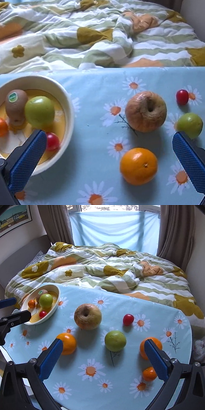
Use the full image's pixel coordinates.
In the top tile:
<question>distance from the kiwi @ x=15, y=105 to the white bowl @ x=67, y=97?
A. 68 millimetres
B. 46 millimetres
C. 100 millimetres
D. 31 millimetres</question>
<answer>C</answer>
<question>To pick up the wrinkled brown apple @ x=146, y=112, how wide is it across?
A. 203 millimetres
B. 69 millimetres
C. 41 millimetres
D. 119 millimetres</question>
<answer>B</answer>
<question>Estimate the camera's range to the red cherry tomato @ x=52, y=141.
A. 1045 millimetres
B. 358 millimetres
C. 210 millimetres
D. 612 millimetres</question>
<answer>C</answer>
